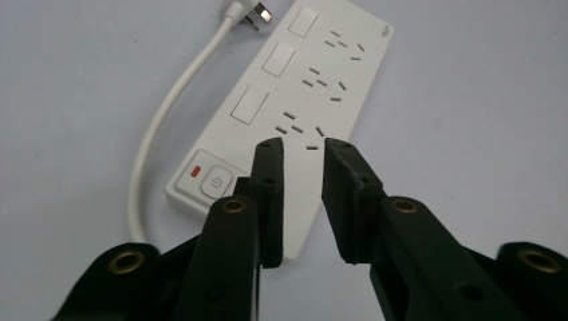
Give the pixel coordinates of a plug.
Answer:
(235, 11)

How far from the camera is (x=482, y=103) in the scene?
0.276 m

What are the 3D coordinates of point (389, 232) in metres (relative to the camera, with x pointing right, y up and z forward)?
(0.025, -0.017, 0.069)

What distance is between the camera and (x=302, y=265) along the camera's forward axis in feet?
0.615

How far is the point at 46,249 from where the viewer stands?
0.525 ft

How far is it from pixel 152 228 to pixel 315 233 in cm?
10.4

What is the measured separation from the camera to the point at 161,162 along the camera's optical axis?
0.192 meters

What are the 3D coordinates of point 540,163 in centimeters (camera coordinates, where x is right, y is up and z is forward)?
(23.5, -0.3, 26.4)

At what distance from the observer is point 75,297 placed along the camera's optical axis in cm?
5.2

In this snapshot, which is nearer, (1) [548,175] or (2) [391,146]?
(2) [391,146]

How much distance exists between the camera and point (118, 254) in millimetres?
62

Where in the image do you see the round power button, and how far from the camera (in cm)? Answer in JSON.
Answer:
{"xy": [216, 181], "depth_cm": 16.8}

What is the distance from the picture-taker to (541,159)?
266 millimetres

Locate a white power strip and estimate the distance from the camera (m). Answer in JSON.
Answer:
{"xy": [295, 114], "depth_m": 0.198}

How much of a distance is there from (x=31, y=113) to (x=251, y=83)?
141 mm

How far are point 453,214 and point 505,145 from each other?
98 millimetres

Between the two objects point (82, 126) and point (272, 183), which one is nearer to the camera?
point (272, 183)

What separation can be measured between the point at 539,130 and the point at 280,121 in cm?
26.4

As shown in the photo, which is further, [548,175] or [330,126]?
[548,175]

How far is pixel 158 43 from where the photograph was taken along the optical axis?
0.223 m
